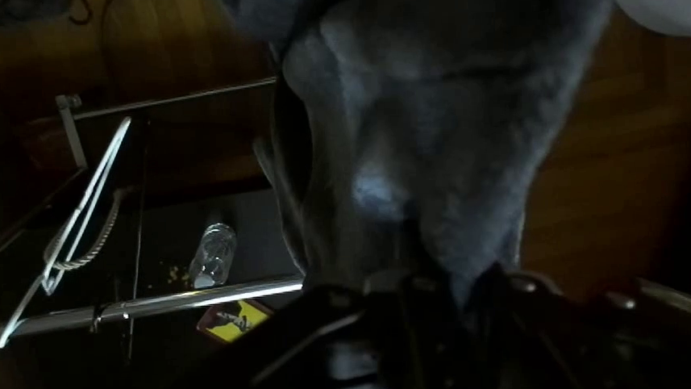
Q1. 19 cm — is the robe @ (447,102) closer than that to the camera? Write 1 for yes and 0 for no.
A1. 1

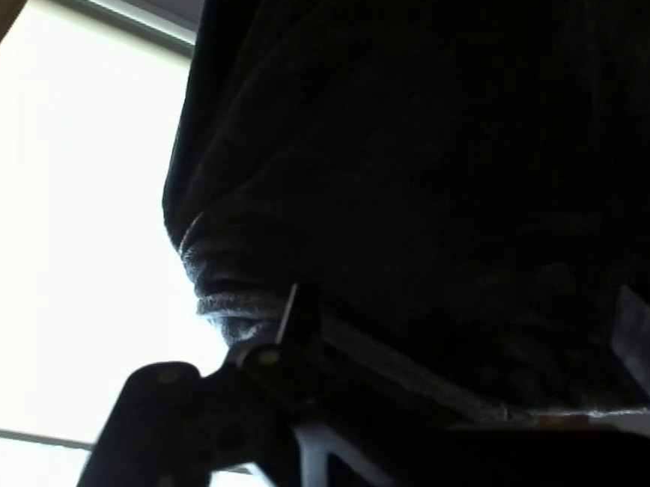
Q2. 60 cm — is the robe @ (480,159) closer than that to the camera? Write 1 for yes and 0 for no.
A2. 1

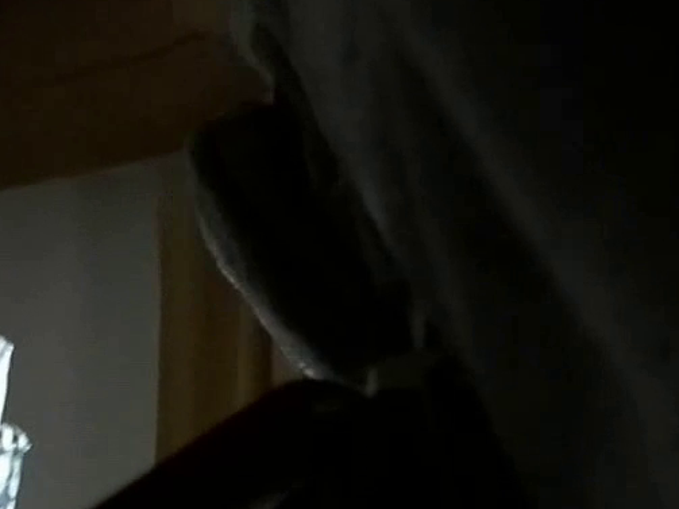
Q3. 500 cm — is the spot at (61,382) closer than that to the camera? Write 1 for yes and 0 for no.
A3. 1

